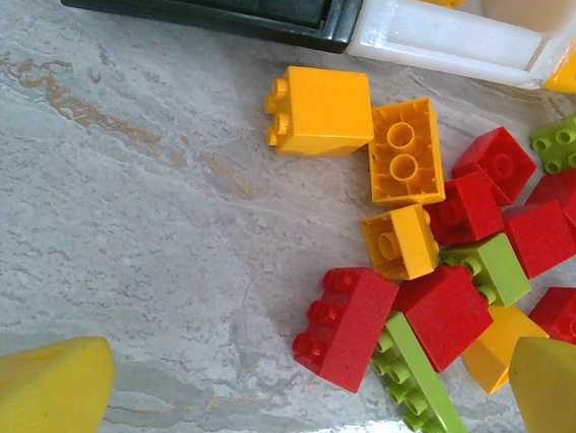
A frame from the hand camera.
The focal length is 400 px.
### Determine whether pixel (x=403, y=205) is positioned farther from the camera than pixel (x=18, y=196).
1. Yes
2. No
1

### what depth is the red brick at (x=346, y=326) at
1. 3.5 inches
2. 6.4 inches
2

### camera to the green plate at (x=424, y=387) distance pls
1. 4.5 inches
2. 3.1 inches
3. 9.7 inches
4. 6.6 inches
4

### how far is the green plate at (x=424, y=387) from the red brick at (x=346, y=326) in real life
1. 0.9 inches
2. 1.2 inches
3. 1.8 inches
4. 2.5 inches
3

### closest to cam between pixel (x=333, y=233) and pixel (x=60, y=204)?
1. pixel (x=333, y=233)
2. pixel (x=60, y=204)
2

### Say the depth of pixel (x=81, y=29).
1. 7.1 inches
2. 17.8 inches
3. 11.2 inches
4. 4.5 inches
1

### depth of pixel (x=298, y=343)
1. 7.0 inches
2. 4.1 inches
1

